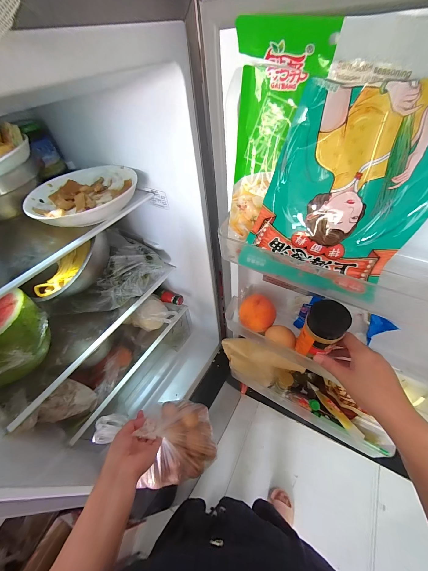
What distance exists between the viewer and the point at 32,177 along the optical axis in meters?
0.397

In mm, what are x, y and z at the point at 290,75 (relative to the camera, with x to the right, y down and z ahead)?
(71, -195, 209)

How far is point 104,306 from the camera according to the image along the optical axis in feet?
1.592

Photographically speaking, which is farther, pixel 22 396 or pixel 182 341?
pixel 182 341

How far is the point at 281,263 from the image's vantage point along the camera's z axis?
300 millimetres

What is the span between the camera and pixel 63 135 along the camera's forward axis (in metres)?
0.517

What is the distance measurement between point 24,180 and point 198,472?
2.210 ft

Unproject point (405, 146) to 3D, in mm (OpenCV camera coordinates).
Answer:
(169, -123, 199)

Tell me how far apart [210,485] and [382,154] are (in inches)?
52.97

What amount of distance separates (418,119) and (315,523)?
139.3 cm

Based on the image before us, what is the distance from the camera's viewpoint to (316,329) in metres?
0.331

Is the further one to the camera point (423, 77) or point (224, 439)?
point (224, 439)

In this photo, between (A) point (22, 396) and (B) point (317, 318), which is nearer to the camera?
(B) point (317, 318)

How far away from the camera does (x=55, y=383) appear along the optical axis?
0.407 meters

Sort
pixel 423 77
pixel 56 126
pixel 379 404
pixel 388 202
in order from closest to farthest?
pixel 423 77 < pixel 388 202 < pixel 379 404 < pixel 56 126

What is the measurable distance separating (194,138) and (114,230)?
0.367 metres

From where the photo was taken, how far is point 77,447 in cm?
50.2

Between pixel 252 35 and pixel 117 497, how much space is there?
22.43 inches

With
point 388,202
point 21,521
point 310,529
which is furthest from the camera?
point 310,529

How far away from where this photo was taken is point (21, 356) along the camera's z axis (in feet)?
1.182

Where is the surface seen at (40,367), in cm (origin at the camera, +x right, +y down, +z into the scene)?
(-33.0, 15.6, 42.9)

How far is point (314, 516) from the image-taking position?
95.9 centimetres

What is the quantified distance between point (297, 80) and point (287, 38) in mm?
31
